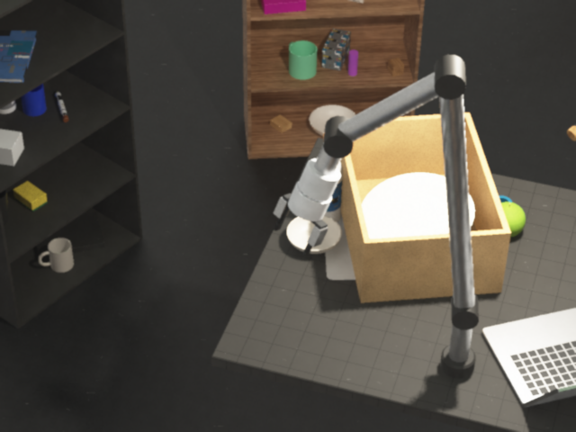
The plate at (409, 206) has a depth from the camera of three hundred five centimetres.
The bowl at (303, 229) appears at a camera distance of three hundred seven centimetres.
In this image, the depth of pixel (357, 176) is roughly three hundred twenty centimetres.
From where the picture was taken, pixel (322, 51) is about four hundred sixty-seven centimetres away.
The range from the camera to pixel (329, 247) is three hundred centimetres.
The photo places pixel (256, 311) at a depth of two hundred ninety centimetres.
